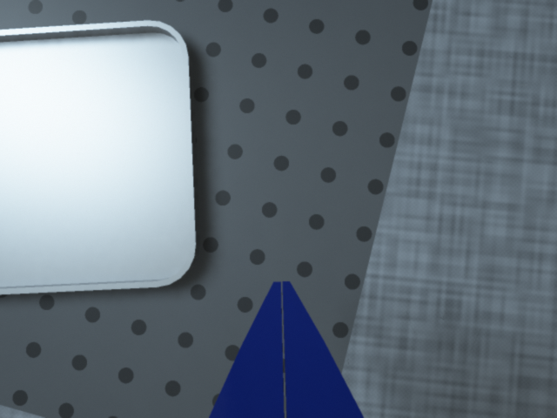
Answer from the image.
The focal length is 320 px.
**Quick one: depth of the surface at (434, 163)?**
0.231 meters.

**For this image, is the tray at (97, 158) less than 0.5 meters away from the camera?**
Yes.

